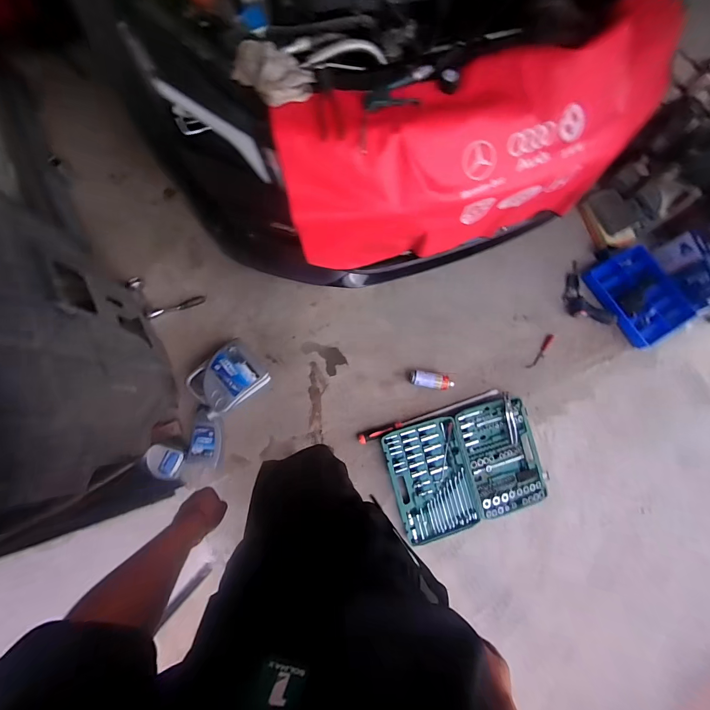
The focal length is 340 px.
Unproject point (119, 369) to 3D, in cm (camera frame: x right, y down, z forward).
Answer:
(-76.8, 4.8, 111.0)

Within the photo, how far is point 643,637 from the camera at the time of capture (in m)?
1.487

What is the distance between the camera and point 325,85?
2.550 feet

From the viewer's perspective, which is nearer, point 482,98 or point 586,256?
point 482,98

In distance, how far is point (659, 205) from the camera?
1.596 m

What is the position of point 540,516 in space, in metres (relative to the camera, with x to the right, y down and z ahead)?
(0.875, 0.761, 1.604)

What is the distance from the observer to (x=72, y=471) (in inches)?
31.59

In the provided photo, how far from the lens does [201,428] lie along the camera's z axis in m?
1.307

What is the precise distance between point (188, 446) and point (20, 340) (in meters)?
0.658

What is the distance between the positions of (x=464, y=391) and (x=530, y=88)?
1.086 metres

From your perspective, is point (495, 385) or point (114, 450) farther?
point (495, 385)

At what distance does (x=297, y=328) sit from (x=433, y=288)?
0.651 metres

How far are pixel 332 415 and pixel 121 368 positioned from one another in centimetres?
77.2

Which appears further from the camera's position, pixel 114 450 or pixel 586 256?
pixel 586 256

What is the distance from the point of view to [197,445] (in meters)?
1.296

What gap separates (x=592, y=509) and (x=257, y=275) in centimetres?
185.1

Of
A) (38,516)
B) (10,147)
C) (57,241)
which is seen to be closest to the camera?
(38,516)

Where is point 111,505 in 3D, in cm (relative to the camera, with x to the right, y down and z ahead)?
(-72.0, 44.4, 101.0)

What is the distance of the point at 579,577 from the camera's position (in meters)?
1.569

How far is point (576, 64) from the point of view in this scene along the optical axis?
874 millimetres

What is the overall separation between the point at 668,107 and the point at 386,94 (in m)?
1.775

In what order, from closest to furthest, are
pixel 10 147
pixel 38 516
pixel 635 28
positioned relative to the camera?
pixel 38 516 → pixel 635 28 → pixel 10 147

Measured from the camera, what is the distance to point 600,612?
1.536 m
